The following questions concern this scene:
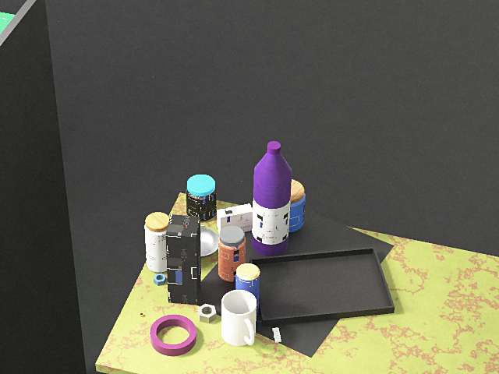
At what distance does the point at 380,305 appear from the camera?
2.731 meters

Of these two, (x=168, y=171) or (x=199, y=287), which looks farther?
(x=168, y=171)

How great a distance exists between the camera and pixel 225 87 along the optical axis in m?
4.800

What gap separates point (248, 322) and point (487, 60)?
2746mm

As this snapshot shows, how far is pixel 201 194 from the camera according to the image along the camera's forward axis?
2878 millimetres

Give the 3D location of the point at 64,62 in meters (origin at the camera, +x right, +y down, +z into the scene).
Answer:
(-0.772, -0.519, 4.910)

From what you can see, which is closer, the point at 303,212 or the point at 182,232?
the point at 182,232

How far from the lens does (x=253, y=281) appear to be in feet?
8.576

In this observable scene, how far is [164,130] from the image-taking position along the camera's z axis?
4.580m

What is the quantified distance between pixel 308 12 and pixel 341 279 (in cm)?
264.3

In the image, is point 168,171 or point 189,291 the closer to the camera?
point 189,291

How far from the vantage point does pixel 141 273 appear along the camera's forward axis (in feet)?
9.188

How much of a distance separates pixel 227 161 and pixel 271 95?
457mm

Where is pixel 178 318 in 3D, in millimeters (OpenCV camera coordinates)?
(-159, 297, 2661)

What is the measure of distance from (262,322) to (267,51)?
248.6 centimetres

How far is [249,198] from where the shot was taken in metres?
4.290

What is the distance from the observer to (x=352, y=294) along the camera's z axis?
2.756 m

